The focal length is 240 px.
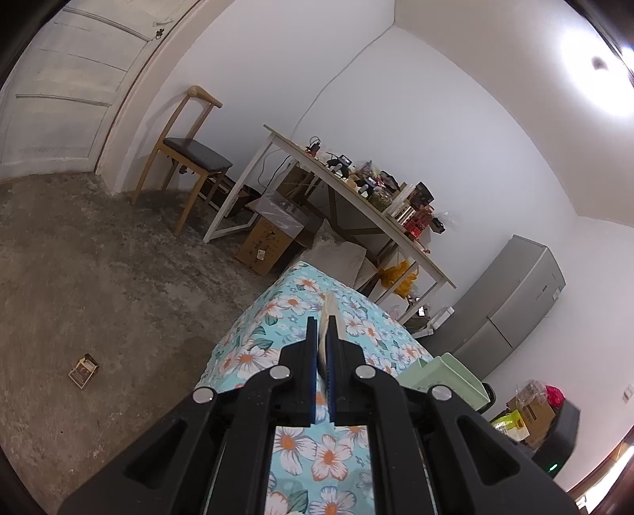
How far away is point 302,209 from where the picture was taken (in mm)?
1583

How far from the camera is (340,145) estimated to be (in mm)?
2189

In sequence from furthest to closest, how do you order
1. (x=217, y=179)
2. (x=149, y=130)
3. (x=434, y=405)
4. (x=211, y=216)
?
(x=211, y=216) > (x=217, y=179) > (x=149, y=130) > (x=434, y=405)

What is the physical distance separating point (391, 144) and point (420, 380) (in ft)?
7.586

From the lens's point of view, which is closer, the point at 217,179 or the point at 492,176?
the point at 217,179

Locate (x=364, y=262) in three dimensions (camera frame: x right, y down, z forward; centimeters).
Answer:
(33.7, -3.6, 172.6)

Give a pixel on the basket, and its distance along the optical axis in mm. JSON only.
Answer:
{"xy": [447, 376], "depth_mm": 318}

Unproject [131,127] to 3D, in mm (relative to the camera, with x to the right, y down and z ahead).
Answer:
(-955, -718, 820)

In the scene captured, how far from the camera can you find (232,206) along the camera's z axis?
1.663 metres

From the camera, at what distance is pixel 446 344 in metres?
2.025

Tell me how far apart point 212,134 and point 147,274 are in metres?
1.074

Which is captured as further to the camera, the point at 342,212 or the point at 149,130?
the point at 342,212

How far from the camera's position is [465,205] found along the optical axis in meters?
2.091

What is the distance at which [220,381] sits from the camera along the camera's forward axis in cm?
25.3

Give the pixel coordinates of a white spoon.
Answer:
(325, 313)

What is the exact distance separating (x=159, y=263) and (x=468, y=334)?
2.357 metres

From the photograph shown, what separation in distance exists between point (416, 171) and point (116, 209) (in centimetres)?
241.9

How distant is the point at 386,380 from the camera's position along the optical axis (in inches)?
2.85

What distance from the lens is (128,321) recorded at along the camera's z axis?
619 millimetres
